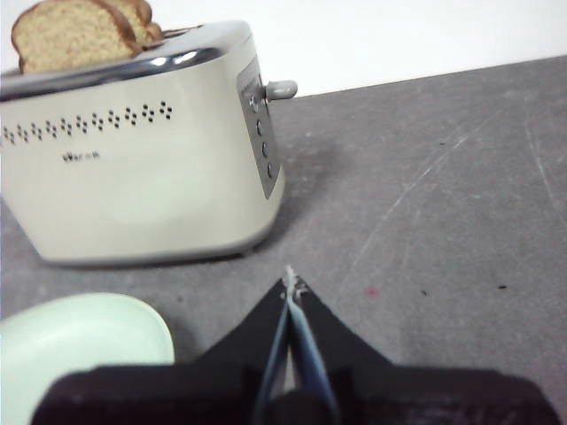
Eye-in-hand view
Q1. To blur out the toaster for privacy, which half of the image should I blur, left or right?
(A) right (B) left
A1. B

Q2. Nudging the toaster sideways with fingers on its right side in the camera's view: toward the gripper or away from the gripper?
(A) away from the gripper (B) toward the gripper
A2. A

